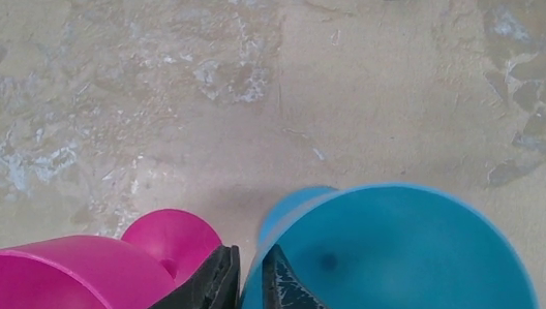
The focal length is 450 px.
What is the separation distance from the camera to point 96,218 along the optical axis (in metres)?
0.288

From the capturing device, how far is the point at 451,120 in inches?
10.81

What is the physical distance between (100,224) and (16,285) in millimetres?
120

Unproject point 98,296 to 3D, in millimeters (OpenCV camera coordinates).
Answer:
(-48, 39, 120)

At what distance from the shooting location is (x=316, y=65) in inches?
11.06

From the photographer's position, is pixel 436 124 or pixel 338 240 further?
pixel 436 124

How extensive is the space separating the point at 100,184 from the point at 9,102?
82 mm

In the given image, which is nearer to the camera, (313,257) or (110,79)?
(313,257)

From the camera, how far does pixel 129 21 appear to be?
0.950 feet

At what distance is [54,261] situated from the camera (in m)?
0.121

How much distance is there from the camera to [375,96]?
278 mm

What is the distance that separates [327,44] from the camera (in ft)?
0.921

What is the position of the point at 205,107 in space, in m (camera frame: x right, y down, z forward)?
(-0.043, -0.029, 0.285)

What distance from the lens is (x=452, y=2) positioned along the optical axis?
27.6 centimetres

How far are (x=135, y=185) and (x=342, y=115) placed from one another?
0.140 metres

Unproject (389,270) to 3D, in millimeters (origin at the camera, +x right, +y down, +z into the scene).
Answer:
(46, 45, 171)

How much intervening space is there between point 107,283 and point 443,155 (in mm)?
216

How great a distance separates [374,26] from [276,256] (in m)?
0.197

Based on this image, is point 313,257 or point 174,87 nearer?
point 313,257

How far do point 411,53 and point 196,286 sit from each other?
0.224 meters

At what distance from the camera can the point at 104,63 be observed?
290 mm
